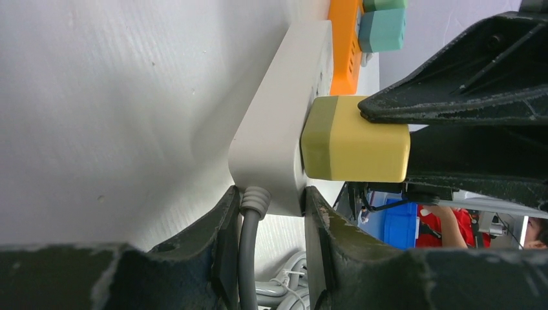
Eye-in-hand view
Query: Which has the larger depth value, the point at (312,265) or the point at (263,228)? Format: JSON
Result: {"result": "point at (263,228)"}
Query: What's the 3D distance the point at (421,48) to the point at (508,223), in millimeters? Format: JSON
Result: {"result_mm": 679}
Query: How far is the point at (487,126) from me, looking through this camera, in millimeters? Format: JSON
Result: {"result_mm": 142}
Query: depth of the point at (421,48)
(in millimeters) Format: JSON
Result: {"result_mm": 652}
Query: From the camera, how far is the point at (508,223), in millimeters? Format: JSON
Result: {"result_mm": 902}
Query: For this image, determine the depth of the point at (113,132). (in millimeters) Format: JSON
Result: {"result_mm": 107}
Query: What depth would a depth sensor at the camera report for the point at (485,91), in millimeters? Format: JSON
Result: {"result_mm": 112}
